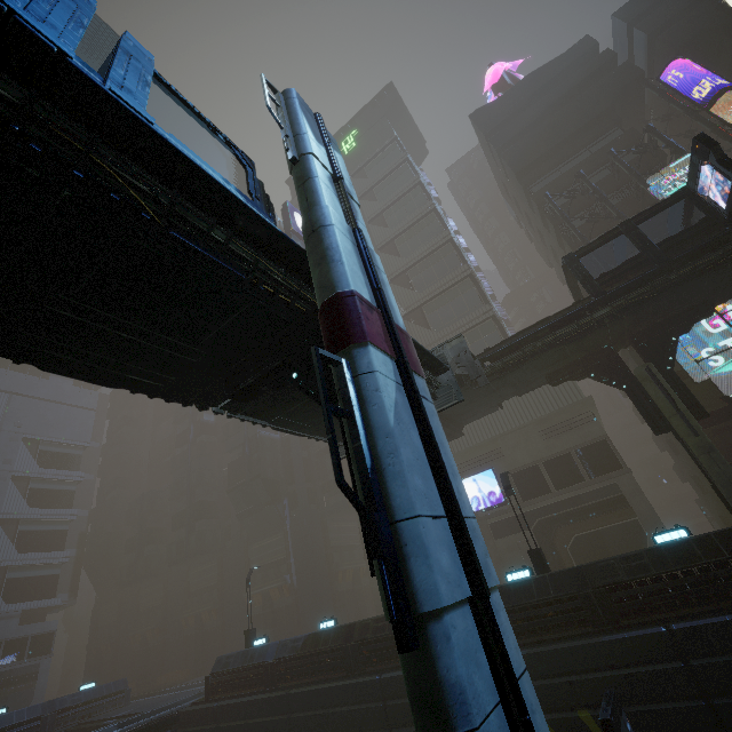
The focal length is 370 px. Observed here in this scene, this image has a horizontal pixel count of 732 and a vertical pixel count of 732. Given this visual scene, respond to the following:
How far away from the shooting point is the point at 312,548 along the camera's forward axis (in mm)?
39875

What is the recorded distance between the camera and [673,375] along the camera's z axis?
688 inches

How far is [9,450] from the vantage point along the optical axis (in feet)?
178

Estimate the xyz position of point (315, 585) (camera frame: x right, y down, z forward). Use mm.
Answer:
(-5289, 22759, 38031)

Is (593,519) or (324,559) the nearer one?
(593,519)

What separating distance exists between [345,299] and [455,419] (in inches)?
752

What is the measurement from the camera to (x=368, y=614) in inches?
1651

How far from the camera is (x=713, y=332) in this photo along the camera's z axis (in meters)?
22.4

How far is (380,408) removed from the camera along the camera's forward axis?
16.2 feet

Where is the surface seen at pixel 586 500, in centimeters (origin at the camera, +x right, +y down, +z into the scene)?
(1635, 998, 2717)

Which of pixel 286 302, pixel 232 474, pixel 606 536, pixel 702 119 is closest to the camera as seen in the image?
pixel 286 302

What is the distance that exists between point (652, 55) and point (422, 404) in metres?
47.2

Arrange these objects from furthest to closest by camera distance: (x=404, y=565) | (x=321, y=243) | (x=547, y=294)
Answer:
(x=547, y=294) > (x=321, y=243) > (x=404, y=565)

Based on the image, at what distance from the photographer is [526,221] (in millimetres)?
43938

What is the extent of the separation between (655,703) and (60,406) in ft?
261

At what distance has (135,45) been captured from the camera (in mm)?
6586

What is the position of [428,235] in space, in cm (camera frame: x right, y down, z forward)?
(779, -1637, 4575)

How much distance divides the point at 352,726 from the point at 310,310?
66.0 ft

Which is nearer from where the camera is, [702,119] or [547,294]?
[702,119]

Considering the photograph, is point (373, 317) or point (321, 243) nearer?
point (373, 317)

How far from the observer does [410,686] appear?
364cm

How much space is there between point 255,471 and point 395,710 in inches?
1214

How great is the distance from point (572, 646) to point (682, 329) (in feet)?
49.5
